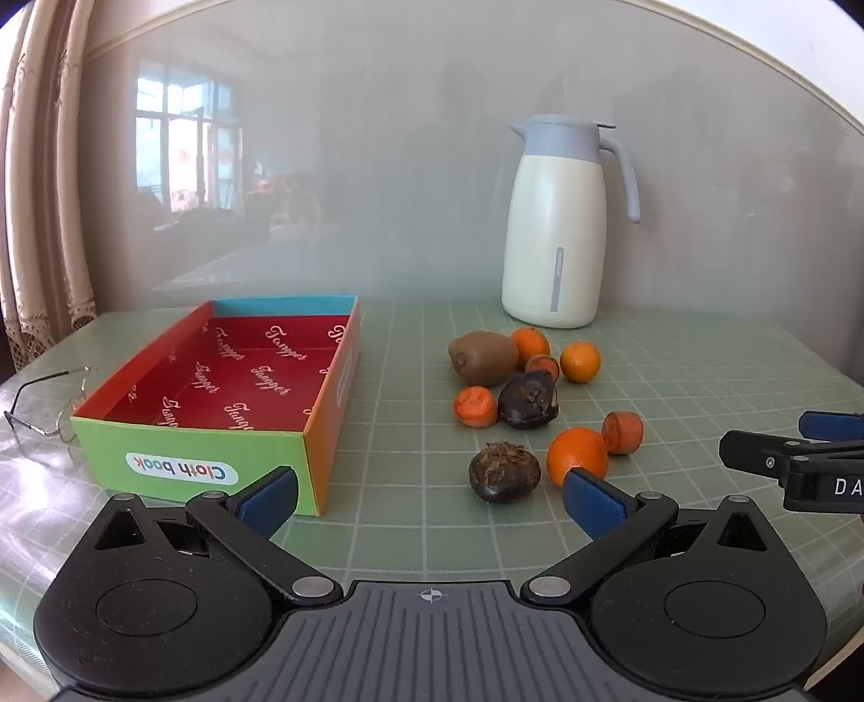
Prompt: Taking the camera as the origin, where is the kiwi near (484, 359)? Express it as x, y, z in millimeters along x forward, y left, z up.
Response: [334, -44, 12]

